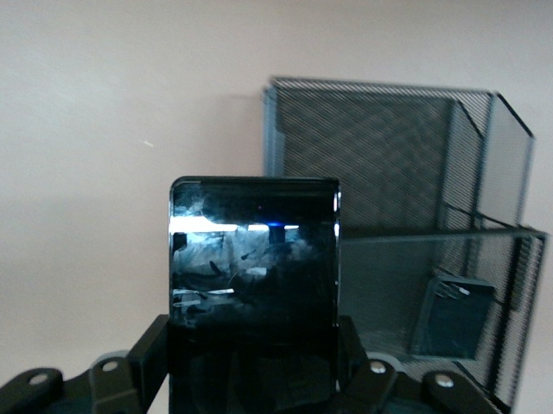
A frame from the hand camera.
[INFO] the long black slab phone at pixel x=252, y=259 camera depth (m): 0.14
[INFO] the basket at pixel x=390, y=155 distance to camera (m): 0.42
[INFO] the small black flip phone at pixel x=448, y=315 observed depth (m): 0.32
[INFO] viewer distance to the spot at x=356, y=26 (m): 0.38
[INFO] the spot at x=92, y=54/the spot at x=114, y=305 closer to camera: spot at x=92, y=54
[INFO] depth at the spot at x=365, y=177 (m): 0.42
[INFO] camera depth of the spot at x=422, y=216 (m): 0.45
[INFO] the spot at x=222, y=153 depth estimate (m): 0.38
